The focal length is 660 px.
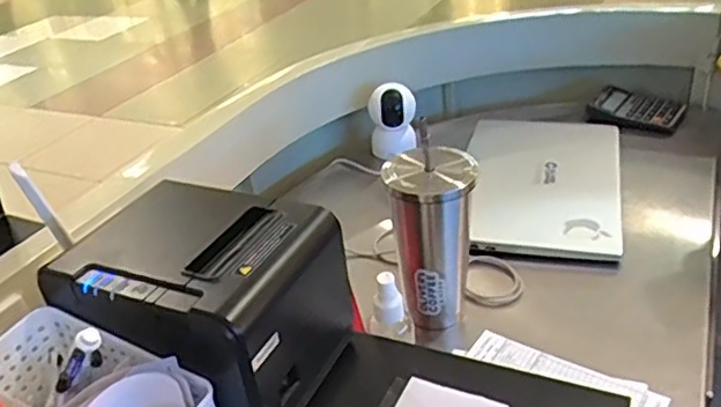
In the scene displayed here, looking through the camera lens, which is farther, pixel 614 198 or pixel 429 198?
pixel 614 198

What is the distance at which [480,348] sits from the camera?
0.72 m

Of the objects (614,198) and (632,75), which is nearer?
(614,198)

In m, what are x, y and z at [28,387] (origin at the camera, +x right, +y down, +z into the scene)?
(-0.241, 0.134, 0.478)

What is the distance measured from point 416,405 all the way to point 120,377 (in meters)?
0.21

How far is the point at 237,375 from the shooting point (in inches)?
16.80

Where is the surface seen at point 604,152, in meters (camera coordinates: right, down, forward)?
(0.360, -0.076, 0.972)

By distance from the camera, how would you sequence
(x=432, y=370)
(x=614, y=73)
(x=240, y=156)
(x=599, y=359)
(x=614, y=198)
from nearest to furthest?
(x=432, y=370) < (x=599, y=359) < (x=614, y=198) < (x=240, y=156) < (x=614, y=73)

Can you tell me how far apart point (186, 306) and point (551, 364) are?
414 mm

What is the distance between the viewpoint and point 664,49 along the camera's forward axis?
1100 mm

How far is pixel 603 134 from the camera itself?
3.244 feet

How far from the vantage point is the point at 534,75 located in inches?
45.75

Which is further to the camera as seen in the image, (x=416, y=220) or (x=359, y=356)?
(x=416, y=220)

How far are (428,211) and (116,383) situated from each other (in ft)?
1.10

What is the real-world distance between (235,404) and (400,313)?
17.6 cm

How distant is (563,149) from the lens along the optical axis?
982mm

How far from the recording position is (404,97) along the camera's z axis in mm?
1012

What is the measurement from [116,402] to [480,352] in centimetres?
40.8

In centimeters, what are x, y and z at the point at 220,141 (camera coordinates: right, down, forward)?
(-20.9, -9.2, 98.1)

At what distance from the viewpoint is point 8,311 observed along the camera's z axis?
596 millimetres

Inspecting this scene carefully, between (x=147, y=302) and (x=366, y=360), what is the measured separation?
0.21 metres

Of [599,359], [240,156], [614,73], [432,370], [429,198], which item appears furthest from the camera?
[614,73]

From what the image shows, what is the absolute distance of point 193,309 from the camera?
418 millimetres
